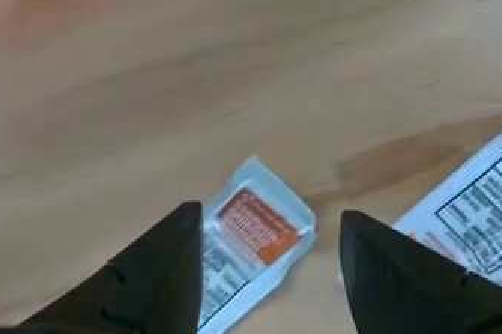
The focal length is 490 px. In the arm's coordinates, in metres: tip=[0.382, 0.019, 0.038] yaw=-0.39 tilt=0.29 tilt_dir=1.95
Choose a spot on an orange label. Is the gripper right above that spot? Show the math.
Orange label: pixel (251, 221)
Going straight down, the gripper lands at: (284, 199)
Offset right in the image ≈ -0.010 m
Offset up in the image ≈ -0.007 m
Image right, in the arm's axes = (cos(yaw), sin(yaw)) = (cos(-0.39), sin(-0.39)) = (0.925, -0.380)
Image up, in the arm's axes = (-sin(yaw), cos(yaw)) = (0.380, 0.925)
Move = offset right × image right + offset up × image up = -0.010 × (0.925, -0.380) + (-0.007) × (0.380, 0.925) = (-0.012, -0.003) m
New position = tip + move = (0.382, 0.019) + (-0.012, -0.003) = (0.370, 0.016) m
Length of the move = √((-0.012)² + (-0.003)²) = 0.012 m
Lined up (within 0.02 m)? 0.012 < 0.02, so yes
